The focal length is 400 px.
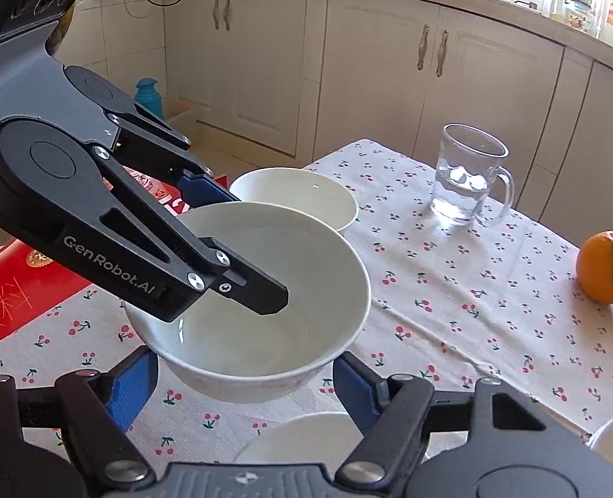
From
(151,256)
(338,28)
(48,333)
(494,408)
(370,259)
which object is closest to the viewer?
(494,408)

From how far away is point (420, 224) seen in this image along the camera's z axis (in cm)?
44.6

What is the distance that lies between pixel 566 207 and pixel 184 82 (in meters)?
1.64

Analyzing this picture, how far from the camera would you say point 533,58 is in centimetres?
88.0

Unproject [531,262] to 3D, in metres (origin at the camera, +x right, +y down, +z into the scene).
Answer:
(0.266, 0.013, 0.420)

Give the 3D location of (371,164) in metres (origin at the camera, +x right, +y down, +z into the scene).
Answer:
(0.091, -0.115, 0.542)

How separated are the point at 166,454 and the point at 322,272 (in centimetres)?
15.1

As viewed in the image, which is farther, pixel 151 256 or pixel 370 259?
pixel 370 259

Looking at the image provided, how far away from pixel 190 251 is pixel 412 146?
123.0cm

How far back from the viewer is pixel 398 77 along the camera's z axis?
1.16m

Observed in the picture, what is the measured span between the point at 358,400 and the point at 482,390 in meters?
0.04

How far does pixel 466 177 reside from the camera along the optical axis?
41.6 cm

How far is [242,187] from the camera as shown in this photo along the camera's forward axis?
1.176ft

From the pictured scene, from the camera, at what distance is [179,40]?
1.58m

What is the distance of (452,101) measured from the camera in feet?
3.59

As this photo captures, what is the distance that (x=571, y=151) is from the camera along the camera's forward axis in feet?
3.06

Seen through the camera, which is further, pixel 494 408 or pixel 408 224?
pixel 408 224

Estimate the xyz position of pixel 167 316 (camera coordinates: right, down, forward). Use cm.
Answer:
(-4.4, 2.2, 12.1)

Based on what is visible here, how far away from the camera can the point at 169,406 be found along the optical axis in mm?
237

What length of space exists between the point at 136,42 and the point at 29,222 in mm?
1823

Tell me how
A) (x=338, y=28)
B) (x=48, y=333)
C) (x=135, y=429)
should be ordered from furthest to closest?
(x=338, y=28), (x=48, y=333), (x=135, y=429)

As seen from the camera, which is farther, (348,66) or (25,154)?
(348,66)

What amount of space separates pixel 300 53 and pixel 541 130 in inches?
33.10
